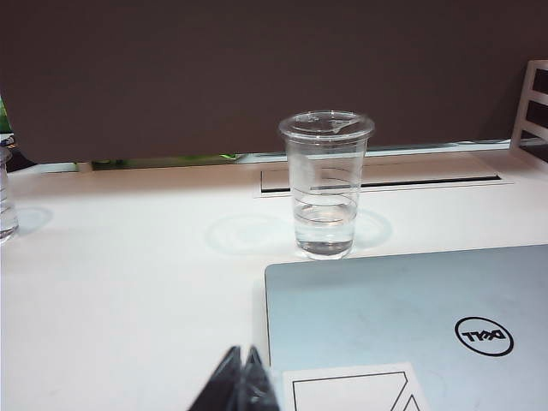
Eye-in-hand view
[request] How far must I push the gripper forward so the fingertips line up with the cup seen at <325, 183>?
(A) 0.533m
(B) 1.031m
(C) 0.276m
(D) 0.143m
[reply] C
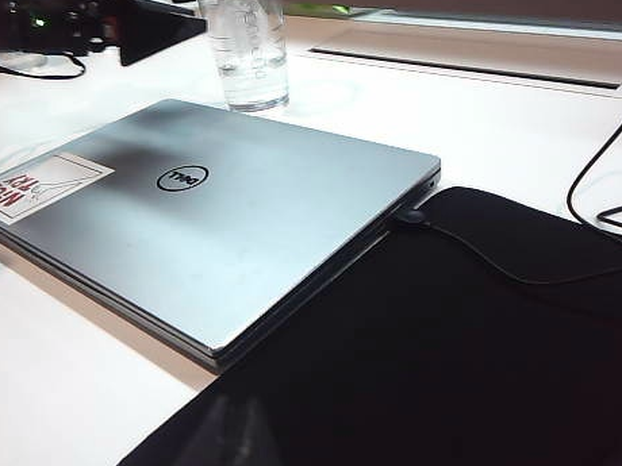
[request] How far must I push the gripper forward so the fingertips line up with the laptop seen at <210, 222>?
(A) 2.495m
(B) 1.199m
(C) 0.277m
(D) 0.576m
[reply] C
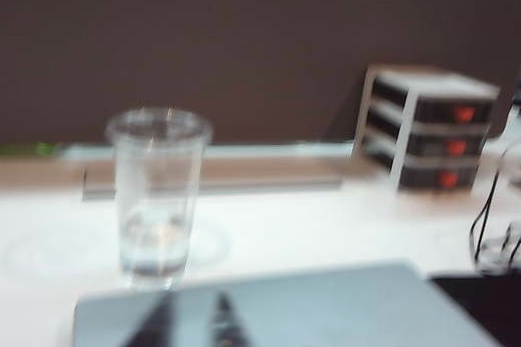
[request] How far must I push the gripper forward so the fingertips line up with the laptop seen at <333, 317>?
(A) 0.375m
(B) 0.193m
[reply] B
